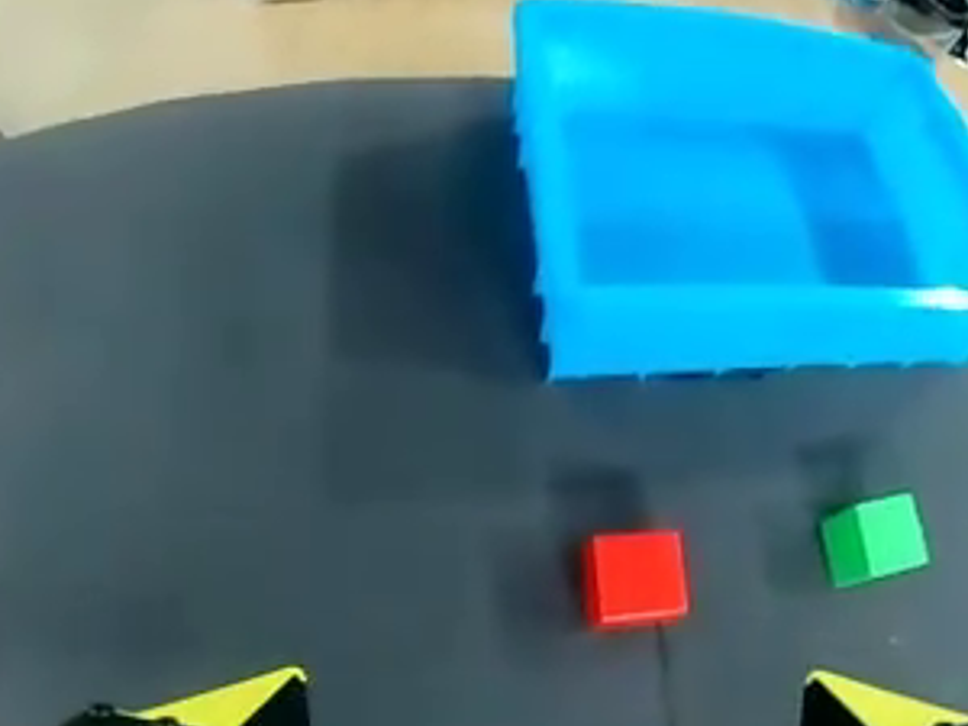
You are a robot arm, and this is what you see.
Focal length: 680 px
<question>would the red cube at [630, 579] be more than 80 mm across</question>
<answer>Nope.</answer>
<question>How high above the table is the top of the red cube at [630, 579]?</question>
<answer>28 mm.</answer>
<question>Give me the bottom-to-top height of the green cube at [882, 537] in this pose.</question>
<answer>29 mm.</answer>
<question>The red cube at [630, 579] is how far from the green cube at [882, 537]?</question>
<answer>101 mm.</answer>
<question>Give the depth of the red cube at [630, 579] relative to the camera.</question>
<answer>219 mm.</answer>
